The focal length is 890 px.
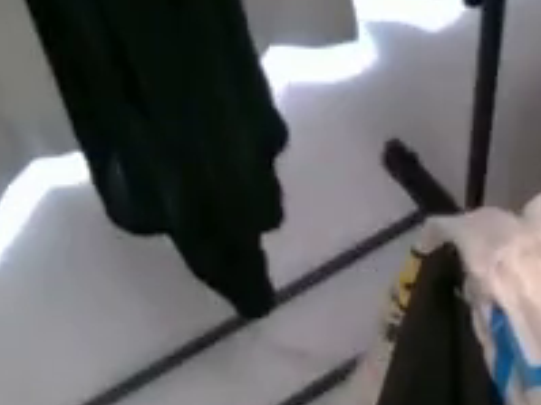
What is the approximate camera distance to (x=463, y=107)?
1.31 metres

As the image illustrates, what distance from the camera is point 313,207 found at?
4.035 ft

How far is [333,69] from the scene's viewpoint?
136.0 centimetres

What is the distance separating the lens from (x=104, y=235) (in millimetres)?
1241

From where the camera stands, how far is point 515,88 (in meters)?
1.32

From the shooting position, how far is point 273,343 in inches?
44.10

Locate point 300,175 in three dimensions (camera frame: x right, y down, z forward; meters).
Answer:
(0.045, -0.037, 1.266)

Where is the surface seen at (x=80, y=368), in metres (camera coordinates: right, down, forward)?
(-0.232, 0.208, 1.129)

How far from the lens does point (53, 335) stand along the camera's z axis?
1157 millimetres

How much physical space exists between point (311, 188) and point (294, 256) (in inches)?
4.38

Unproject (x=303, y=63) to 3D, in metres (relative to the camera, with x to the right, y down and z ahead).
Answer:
(0.053, -0.207, 1.365)

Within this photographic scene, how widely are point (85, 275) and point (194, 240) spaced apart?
510 mm

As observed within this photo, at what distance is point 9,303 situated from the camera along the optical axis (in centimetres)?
119.1

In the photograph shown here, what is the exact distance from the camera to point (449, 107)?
1313 millimetres

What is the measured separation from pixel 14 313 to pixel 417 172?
1.838ft

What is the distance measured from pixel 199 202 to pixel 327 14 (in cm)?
72.3
